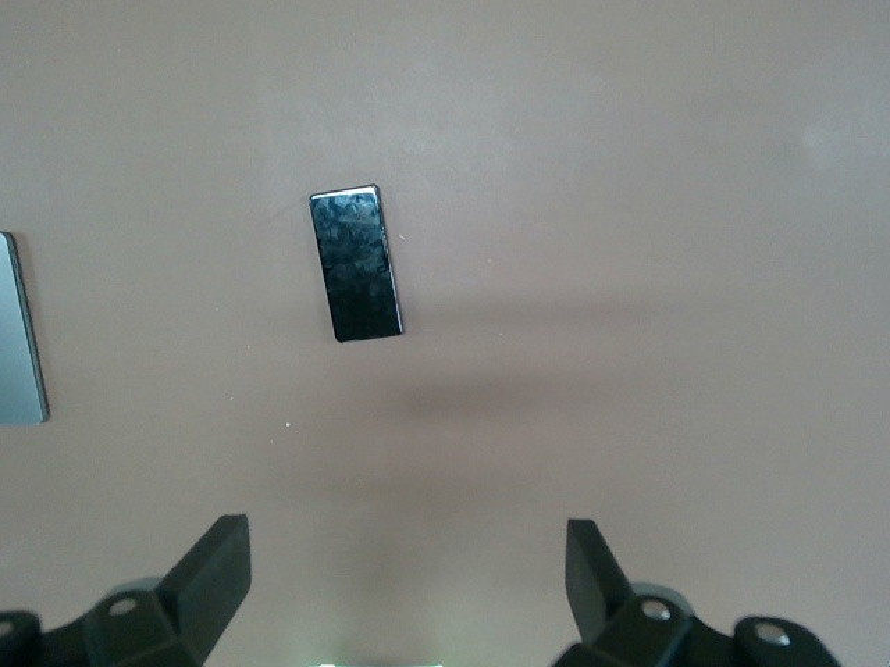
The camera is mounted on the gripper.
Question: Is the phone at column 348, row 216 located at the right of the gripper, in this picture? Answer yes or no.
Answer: No

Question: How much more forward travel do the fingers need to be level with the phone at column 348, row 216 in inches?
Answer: 16 in

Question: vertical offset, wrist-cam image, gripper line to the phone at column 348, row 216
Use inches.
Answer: 5 in up

